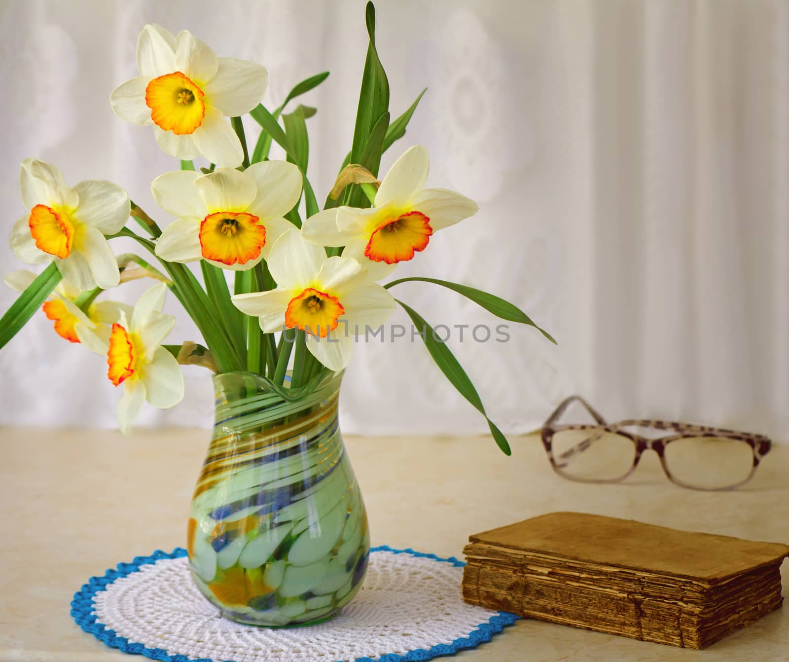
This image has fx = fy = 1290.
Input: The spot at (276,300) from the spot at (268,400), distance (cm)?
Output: My estimate is 8.7 cm.
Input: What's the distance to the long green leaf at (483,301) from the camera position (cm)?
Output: The depth is 88.1 cm.
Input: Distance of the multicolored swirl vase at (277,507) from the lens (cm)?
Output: 86.6 cm, roughly.
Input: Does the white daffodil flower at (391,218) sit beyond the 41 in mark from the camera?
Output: no
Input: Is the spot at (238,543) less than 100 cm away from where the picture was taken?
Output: yes
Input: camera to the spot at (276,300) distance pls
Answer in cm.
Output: Its depth is about 81.7 cm.
